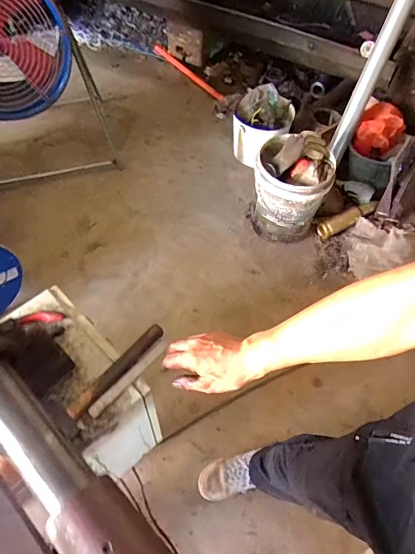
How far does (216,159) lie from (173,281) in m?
0.69

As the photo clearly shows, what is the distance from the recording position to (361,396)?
1.31m

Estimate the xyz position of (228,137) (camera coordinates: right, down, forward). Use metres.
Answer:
(0.109, -0.720, 2.020)

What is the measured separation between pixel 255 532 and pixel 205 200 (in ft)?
4.14

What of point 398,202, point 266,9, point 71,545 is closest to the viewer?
point 71,545

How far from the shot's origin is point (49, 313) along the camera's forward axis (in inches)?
29.27

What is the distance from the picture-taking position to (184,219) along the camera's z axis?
1678mm

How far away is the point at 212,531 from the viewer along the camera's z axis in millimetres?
1088

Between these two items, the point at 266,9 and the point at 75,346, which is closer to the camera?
the point at 75,346

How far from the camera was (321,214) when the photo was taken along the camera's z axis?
172.4 cm

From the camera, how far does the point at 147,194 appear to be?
5.787 ft

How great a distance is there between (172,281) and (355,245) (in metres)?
0.75

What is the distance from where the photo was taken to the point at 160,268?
1648 mm

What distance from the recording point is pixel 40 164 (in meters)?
1.88

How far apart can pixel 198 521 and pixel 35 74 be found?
1668 mm

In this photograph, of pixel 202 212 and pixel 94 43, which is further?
pixel 94 43

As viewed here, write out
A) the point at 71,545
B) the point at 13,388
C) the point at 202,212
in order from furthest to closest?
the point at 202,212 → the point at 13,388 → the point at 71,545

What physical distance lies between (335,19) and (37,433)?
2.39 m

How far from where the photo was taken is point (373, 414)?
1.30 metres

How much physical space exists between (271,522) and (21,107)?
5.658ft

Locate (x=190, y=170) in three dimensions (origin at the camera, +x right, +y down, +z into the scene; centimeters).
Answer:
(-8.1, -50.2, 184.7)

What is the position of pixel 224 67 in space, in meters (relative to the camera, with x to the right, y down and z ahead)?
(0.095, -1.195, 2.236)
